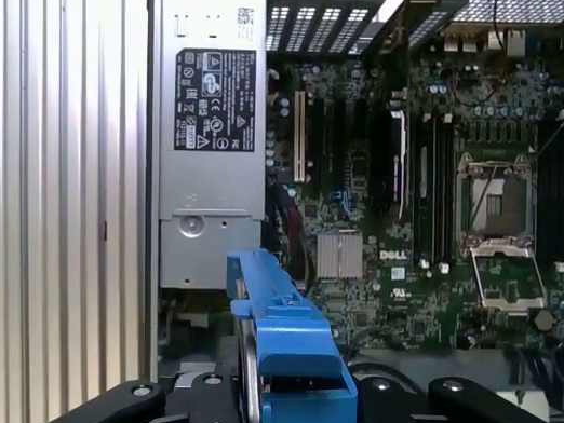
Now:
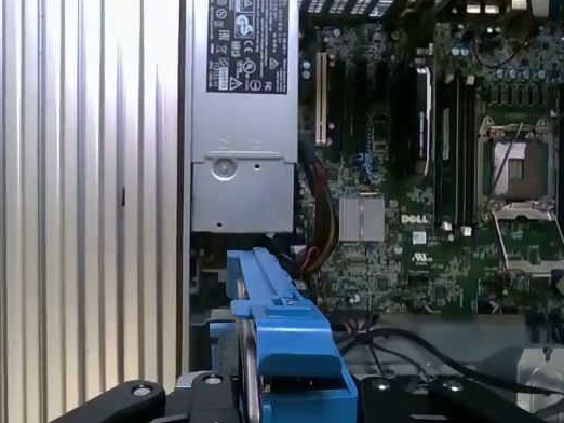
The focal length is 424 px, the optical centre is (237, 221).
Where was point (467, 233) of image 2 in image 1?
[444, 270]
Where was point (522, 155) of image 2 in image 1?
[500, 192]
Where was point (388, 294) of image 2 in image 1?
[367, 329]
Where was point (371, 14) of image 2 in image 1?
[350, 51]
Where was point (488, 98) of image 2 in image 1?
[467, 135]
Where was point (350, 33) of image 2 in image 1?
[329, 71]
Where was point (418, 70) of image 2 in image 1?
[393, 114]
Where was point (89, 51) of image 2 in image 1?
[70, 86]
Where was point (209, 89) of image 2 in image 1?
[176, 147]
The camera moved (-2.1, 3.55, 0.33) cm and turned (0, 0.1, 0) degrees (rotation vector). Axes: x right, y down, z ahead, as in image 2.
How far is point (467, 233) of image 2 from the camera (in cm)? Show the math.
Same point in image 1: (444, 270)
Lens distortion: small
With the camera's turn undone = (444, 270) rotated by (0, -0.1, 0) degrees = (443, 270)
Shift in y = 270 - 233 = 37 px
Pixels from centre = 270 - 221 = 49 px
Depth = (focal length * move down - pixels from centre * move ahead) / shift = (424 * 3.55 - 49 * 0.33) / 37 = (1505.2 - 16.17) / 37 = 1489.03 / 37 = 40.2 cm
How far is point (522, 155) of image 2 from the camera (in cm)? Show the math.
Same point in image 1: (500, 192)
Lens distortion: small
With the camera's turn undone = (500, 192) rotated by (0, -0.1, 0) degrees = (499, 192)
Shift in y = 192 - 155 = 37 px
Pixels from centre = 192 - 221 = -29 px
Depth = (focal length * move down - pixels from centre * move ahead) / shift = (424 * 3.55 - (-29) * 0.33) / 37 = (1505.2 - (-9.57)) / 37 = 1514.77 / 37 = 40.9 cm
